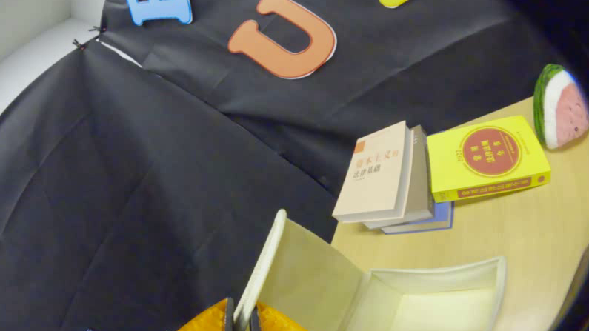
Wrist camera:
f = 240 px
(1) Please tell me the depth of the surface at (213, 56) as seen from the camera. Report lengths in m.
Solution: 0.812 metres
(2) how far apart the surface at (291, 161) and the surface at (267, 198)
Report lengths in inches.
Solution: 9.0 inches
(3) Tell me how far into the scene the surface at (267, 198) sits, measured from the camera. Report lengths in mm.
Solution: 937 millimetres
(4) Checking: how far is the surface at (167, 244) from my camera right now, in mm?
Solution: 706 millimetres
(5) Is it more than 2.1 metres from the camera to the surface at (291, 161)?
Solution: No
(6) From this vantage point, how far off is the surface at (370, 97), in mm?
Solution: 725 millimetres
